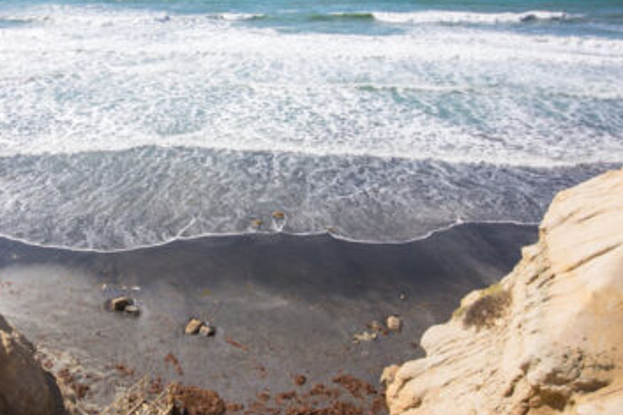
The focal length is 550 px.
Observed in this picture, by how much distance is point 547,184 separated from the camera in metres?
15.0

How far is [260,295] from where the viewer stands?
33.1ft

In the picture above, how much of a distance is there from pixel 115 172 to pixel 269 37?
22.2 m

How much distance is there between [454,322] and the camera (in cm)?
728

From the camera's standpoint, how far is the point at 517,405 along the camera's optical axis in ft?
17.1

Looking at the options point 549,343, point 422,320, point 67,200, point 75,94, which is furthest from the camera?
point 75,94

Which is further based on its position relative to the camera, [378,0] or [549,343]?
[378,0]

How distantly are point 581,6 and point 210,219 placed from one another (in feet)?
185

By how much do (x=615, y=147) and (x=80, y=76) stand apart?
63.7 ft

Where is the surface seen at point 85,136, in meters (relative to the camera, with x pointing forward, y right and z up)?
(15.81, -7.00, 2.19)

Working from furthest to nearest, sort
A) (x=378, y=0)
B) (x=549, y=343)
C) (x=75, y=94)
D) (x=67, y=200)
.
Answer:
(x=378, y=0)
(x=75, y=94)
(x=67, y=200)
(x=549, y=343)

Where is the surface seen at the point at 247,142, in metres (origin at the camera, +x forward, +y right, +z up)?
(16.25, -2.00, 1.97)

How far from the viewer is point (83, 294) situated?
9.57 m

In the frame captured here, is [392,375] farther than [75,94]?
No

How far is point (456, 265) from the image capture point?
11611 millimetres

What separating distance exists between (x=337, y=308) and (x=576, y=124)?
42.8 ft

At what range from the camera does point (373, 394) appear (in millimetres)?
8538

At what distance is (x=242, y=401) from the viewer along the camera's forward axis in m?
8.14

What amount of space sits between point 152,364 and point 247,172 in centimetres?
683

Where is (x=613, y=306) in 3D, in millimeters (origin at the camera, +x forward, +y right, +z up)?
(5330, 2463, -820)

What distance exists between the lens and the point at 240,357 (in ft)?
29.0

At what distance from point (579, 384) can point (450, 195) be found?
9.37m

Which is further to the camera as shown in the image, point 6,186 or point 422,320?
point 6,186
